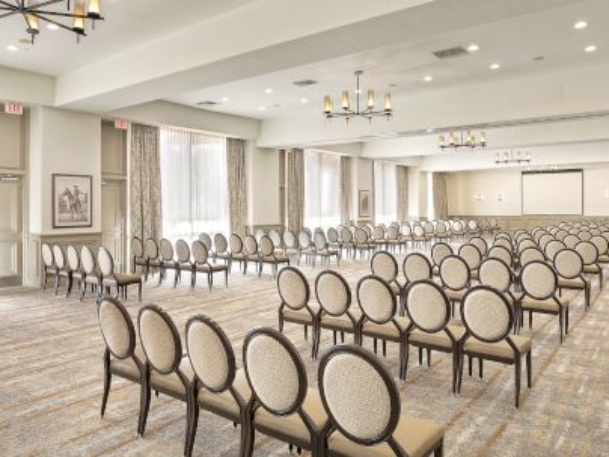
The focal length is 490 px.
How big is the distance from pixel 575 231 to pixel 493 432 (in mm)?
11367

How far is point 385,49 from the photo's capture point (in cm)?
723

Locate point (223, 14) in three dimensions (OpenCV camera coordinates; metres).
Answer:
(-0.98, -2.60, 5.83)

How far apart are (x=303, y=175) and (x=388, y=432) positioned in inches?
530

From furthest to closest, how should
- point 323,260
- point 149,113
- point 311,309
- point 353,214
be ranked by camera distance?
point 353,214
point 323,260
point 149,113
point 311,309

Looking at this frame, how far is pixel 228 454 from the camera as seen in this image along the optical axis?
296cm

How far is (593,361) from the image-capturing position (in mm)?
4747

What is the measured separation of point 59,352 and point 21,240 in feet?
16.6

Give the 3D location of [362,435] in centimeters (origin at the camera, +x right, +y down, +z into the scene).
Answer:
(25, 88, 215)

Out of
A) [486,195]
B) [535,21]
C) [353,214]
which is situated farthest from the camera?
[486,195]

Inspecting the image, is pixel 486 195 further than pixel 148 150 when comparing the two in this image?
Yes

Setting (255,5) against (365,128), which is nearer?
(255,5)

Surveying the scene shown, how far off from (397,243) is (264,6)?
10041 mm

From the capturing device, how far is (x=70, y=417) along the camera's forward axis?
11.4 ft

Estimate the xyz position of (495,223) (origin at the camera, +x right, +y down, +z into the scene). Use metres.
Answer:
(8.74, -0.23, 22.81)

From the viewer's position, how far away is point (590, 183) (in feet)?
72.4

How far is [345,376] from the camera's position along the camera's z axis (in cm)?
212

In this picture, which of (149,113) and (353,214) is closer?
(149,113)

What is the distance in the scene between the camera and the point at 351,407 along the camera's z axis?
2.14m

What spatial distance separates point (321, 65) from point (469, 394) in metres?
5.86

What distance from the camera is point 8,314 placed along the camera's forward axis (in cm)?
673

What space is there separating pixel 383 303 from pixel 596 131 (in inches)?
408

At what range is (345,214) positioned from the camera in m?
17.3
